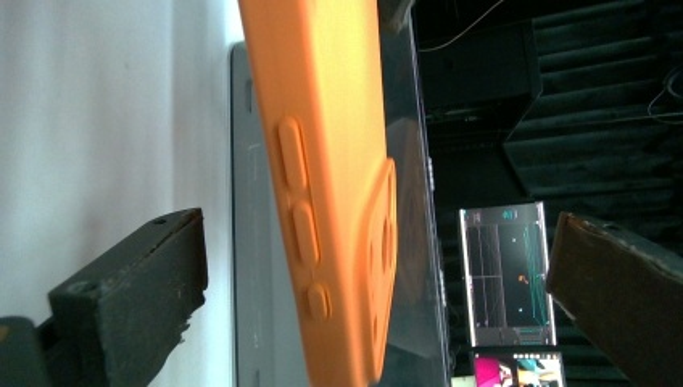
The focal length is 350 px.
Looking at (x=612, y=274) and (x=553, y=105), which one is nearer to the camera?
(x=612, y=274)

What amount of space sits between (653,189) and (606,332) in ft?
6.710

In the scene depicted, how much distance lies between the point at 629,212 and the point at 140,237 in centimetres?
206.6

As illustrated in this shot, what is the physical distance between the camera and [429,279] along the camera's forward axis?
0.476 feet

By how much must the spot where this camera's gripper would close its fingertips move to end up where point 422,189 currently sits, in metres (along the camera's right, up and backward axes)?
(0.026, 0.010, -0.038)

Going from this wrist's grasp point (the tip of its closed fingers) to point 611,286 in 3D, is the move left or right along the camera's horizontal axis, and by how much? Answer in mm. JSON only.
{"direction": "right", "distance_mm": 47}

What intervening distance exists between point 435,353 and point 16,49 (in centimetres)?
16.8

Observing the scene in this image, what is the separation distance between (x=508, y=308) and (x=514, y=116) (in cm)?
77.3

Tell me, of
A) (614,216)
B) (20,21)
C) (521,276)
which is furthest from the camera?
(614,216)

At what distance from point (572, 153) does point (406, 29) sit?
187.3 centimetres

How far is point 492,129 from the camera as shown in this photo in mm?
1626

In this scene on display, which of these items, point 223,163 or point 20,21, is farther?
point 223,163

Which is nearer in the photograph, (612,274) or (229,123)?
(612,274)

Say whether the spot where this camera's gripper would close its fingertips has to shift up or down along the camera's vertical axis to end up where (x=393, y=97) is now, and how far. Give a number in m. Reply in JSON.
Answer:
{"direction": "up", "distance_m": 0.052}

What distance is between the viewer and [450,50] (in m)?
1.260

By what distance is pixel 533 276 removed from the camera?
1.393 meters

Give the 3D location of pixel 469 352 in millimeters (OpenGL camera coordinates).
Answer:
(525, -641, -1413)

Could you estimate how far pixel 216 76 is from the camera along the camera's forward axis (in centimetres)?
17.7

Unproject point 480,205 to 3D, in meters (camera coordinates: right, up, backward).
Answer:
(0.575, -0.045, -1.430)

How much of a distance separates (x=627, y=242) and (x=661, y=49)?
2209 millimetres

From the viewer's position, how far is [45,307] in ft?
0.299

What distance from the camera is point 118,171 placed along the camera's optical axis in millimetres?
117

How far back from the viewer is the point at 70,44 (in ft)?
0.345

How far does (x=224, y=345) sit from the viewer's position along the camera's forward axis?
0.162m

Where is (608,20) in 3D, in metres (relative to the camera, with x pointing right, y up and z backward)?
(1.292, 0.842, -1.675)

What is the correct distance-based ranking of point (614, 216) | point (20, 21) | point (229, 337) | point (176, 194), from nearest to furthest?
point (20, 21), point (176, 194), point (229, 337), point (614, 216)

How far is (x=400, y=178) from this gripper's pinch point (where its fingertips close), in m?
0.048
